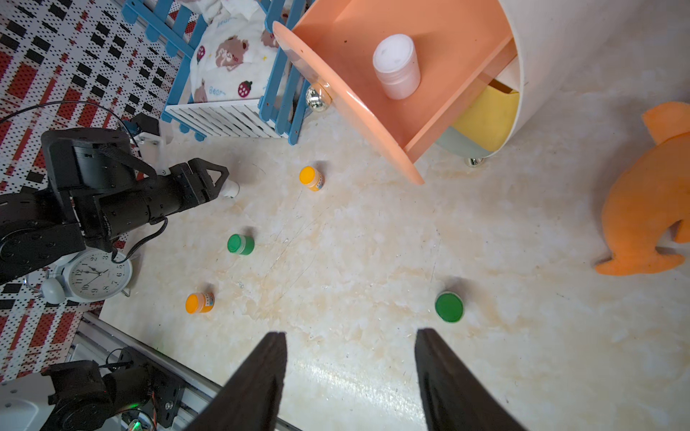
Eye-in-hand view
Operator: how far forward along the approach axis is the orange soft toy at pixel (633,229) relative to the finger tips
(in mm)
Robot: 147mm
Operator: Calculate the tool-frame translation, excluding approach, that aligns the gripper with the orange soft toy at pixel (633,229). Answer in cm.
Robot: right: 28.3cm, down: 3.5cm
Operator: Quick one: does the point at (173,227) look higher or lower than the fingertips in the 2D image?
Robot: higher
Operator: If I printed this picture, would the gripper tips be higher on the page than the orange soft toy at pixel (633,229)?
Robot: no
